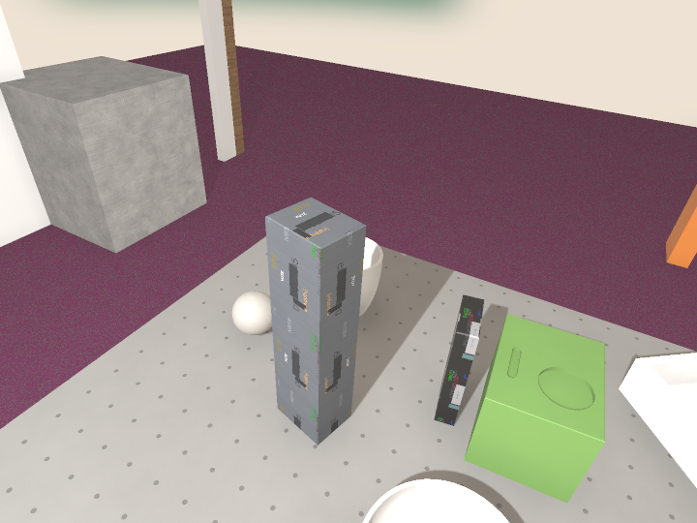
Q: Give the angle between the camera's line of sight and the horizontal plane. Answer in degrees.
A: 35 deg
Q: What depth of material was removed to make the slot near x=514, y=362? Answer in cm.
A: 0.3 cm
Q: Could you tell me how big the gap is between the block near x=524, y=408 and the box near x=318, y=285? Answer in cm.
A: 9.4 cm
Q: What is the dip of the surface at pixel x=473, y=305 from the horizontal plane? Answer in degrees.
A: 0 deg
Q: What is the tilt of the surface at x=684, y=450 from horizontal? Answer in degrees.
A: 90 deg
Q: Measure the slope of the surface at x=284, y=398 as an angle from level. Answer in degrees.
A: 90 deg
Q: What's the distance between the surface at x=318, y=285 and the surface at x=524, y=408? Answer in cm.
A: 16.3 cm
